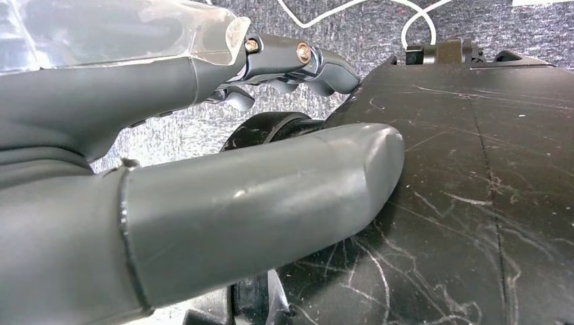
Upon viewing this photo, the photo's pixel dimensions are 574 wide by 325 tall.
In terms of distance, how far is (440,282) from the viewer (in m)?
0.045

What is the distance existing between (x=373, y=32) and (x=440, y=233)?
1.322 ft

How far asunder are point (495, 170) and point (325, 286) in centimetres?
3.9

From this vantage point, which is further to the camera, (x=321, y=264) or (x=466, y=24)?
(x=466, y=24)

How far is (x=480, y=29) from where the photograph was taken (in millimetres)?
346

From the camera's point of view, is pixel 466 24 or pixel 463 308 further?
pixel 466 24

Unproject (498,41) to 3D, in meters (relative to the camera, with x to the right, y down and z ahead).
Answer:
(0.248, -0.139, 0.339)

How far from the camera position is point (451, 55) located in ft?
0.451

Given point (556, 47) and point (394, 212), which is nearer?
point (394, 212)

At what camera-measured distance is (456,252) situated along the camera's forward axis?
0.154 ft

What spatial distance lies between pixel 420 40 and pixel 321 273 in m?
0.399

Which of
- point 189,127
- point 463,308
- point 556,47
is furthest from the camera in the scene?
point 189,127

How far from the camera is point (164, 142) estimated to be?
526mm

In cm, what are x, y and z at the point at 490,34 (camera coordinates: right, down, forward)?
(24.0, -14.8, 34.2)

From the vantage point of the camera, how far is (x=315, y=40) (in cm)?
42.7

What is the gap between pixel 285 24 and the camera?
447 mm

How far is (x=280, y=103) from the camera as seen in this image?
44.7 centimetres

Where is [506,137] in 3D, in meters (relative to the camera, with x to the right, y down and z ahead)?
(0.048, -0.005, 0.063)

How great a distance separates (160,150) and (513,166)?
54.8 cm

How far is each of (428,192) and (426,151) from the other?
0.041ft

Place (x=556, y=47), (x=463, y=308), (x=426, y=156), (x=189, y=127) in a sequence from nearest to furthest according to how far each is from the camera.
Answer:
(x=463, y=308) → (x=426, y=156) → (x=556, y=47) → (x=189, y=127)

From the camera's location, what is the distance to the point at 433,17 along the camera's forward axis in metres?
0.365
